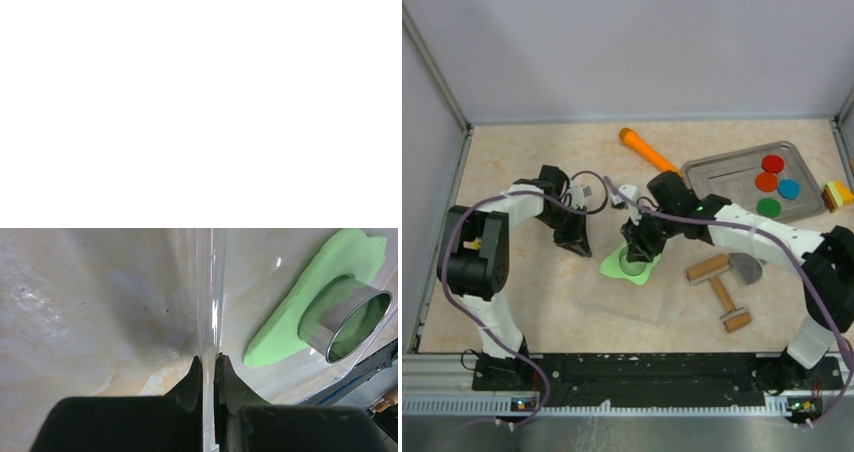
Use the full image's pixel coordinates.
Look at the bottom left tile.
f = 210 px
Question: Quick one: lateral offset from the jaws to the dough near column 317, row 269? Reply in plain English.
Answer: For the dough near column 317, row 269: 2.8 in right.

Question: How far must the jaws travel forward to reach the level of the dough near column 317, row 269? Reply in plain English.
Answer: Approx. 1.8 in.

